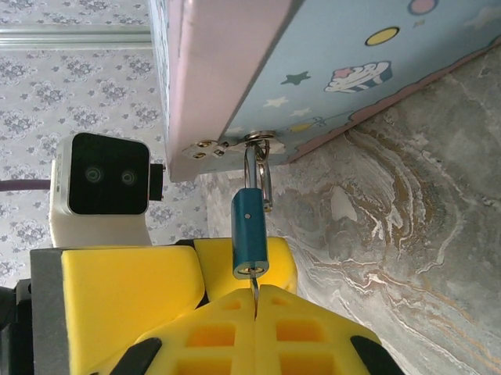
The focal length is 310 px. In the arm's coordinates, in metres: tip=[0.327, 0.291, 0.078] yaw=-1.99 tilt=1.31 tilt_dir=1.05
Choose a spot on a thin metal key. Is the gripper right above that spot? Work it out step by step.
Thin metal key: at (254, 288)
Going straight down, the gripper lands at: (255, 303)
Error right in the image ≈ 0.003 m
Error up in the image ≈ 0.007 m
Image right, in the arm's axes = (cos(yaw), sin(yaw)) = (cos(-1.99), sin(-1.99)) = (-0.407, -0.913)
Image up, in the arm's axes = (-sin(yaw), cos(yaw)) = (0.913, -0.407)
Move = error right · image right + error up · image up = 0.003 · (-0.407, -0.913) + 0.007 · (0.913, -0.407) = (0.005, -0.006) m
New position = tip + move = (0.327, 0.291) + (0.005, -0.006) = (0.332, 0.285) m
Distance to move = √(0.005² + (-0.006)²) = 0.008 m
Lined up (within 0.02 m)? 0.008 < 0.02, so yes
